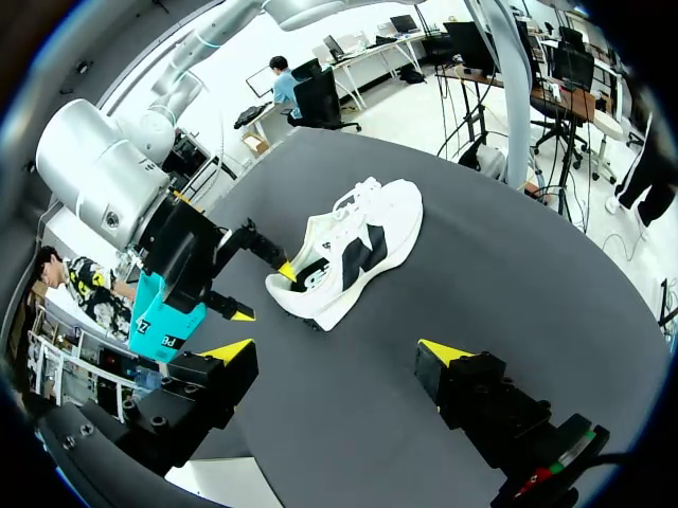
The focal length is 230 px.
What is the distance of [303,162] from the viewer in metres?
0.690

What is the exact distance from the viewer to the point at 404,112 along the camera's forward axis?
2088 mm

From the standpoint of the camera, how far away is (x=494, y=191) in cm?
31.6

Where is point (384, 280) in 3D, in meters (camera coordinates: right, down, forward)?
(0.073, 0.033, 0.341)

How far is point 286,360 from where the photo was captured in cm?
34.8

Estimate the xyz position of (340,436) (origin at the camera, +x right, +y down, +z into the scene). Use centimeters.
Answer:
(0.5, 24.9, 24.2)

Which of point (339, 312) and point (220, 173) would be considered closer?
point (339, 312)

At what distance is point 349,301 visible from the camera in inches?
13.10

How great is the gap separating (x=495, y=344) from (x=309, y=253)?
0.976 ft

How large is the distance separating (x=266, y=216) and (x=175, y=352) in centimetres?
52.5

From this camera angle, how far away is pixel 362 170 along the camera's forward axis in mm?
512

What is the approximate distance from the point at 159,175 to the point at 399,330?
34.3 centimetres

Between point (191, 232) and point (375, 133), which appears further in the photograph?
point (375, 133)

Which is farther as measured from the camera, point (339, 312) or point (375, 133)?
point (375, 133)

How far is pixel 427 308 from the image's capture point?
0.941ft

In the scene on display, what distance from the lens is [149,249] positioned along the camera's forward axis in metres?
0.164

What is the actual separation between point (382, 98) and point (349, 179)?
3.002 m
